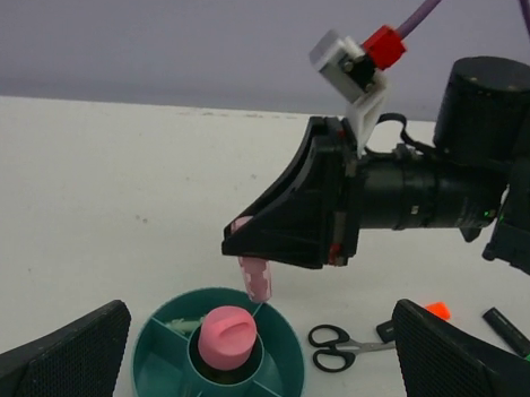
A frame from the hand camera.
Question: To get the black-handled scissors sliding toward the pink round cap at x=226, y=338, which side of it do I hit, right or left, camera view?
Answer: right

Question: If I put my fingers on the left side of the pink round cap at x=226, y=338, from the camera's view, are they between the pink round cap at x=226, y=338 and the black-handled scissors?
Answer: no

